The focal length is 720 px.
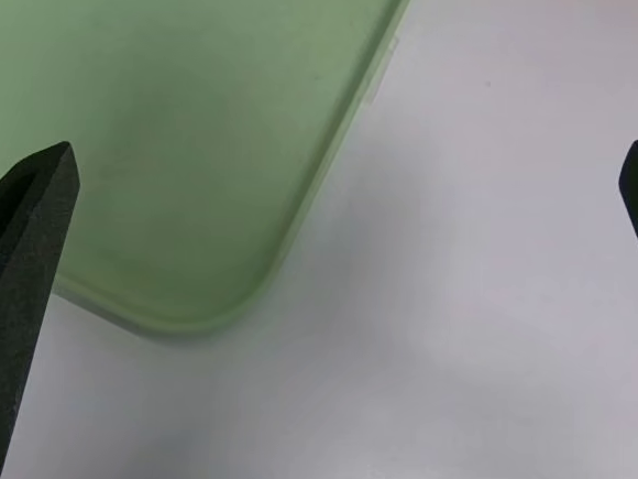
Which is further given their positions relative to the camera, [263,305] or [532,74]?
[532,74]

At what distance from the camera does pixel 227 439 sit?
0.23 meters

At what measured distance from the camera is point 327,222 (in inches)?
9.96

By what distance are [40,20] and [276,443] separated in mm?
173

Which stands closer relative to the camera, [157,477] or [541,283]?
[157,477]

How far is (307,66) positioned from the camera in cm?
26.3

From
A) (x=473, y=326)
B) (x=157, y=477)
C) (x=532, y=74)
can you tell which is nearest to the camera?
(x=157, y=477)

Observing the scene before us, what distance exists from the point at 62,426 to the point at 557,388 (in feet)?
0.54

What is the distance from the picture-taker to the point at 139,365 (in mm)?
235

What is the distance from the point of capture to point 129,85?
25.3 cm

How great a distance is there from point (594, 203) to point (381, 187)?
7.9 centimetres

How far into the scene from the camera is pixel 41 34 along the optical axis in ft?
0.83

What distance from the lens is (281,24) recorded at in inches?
10.44

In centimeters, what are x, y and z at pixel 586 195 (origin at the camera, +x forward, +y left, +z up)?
(26.6, -9.8, 1.7)

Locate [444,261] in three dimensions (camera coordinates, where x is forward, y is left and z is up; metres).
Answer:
(0.255, -0.044, -0.007)

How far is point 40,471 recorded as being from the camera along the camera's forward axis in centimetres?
22.5

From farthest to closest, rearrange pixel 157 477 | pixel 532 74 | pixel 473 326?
pixel 532 74 > pixel 473 326 > pixel 157 477

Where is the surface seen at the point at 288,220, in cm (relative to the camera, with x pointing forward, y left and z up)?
(25.0, 1.1, 0.7)

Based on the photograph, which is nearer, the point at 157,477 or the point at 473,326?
the point at 157,477

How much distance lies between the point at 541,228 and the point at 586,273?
2.2cm

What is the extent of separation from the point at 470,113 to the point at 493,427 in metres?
0.11

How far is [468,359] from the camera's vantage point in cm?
24.8

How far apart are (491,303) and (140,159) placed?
5.23 inches
